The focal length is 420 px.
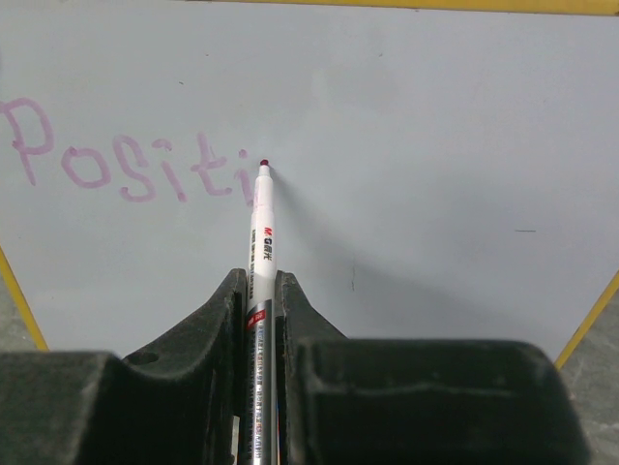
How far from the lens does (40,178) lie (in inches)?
7.28

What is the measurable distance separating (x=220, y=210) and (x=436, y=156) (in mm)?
104

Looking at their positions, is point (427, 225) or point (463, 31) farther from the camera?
point (427, 225)

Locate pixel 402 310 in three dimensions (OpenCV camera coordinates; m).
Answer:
(0.055, 0.046, 0.255)

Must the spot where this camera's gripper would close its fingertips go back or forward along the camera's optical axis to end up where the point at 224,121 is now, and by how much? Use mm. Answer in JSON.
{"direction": "forward", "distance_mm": 27}

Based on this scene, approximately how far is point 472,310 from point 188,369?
228 millimetres

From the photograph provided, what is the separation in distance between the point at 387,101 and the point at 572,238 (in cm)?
13.2

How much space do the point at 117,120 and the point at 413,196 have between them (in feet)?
0.45

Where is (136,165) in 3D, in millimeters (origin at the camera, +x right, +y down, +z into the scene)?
(-78, -30, 184)

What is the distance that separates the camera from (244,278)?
0.466 ft

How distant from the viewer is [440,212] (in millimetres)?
212

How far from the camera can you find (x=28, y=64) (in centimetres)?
15.5

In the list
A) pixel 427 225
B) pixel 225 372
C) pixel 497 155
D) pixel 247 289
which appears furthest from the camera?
pixel 427 225

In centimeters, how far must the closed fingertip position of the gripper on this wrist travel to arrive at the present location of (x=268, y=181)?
5.0

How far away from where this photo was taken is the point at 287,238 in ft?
0.71

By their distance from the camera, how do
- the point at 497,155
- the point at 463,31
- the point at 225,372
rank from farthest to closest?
the point at 497,155
the point at 463,31
the point at 225,372

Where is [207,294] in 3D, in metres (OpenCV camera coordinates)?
(-0.058, 0.035, 0.236)

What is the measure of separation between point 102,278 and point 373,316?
0.16 metres

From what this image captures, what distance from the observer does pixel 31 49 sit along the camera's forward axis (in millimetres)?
152

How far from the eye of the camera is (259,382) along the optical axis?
0.11m

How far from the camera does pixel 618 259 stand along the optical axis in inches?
9.45

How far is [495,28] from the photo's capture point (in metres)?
0.16

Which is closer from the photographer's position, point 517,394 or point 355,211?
point 517,394

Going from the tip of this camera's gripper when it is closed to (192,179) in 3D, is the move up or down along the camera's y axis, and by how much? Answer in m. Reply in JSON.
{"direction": "up", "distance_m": 0.042}

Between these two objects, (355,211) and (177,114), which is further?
(355,211)

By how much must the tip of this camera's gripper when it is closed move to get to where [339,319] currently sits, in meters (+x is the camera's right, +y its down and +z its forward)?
(0.034, 0.034, 0.108)

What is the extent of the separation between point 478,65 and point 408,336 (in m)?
0.17
